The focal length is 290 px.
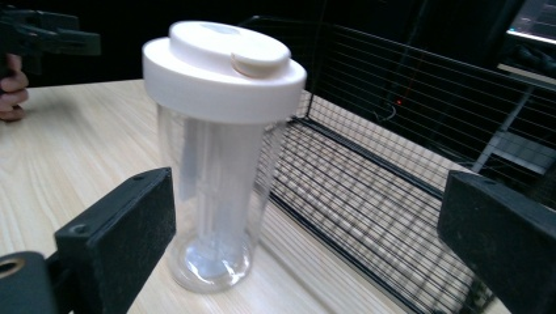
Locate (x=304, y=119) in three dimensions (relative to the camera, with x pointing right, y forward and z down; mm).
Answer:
(48, 507, -66)

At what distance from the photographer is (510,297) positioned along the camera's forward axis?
2.69 inches

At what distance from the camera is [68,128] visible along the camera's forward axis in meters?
0.36

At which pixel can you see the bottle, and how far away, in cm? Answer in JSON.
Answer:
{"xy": [219, 157], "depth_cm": 14.6}

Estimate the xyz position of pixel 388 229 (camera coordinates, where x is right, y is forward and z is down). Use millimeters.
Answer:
(121, 310, 79)

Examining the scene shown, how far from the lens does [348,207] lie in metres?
0.33

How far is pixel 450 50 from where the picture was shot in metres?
1.45

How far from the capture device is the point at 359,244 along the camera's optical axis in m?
0.28

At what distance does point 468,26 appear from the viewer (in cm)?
136.1

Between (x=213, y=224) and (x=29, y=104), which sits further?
(x=29, y=104)

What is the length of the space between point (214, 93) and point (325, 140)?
0.36m

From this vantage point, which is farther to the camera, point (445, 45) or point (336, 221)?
point (445, 45)

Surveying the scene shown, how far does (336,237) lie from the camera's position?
28.8cm

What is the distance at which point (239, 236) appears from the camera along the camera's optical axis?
0.19m

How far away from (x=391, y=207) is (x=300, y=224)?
124 millimetres

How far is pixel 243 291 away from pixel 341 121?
40.1cm

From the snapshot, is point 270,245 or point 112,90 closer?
point 270,245

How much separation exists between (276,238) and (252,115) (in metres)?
0.17
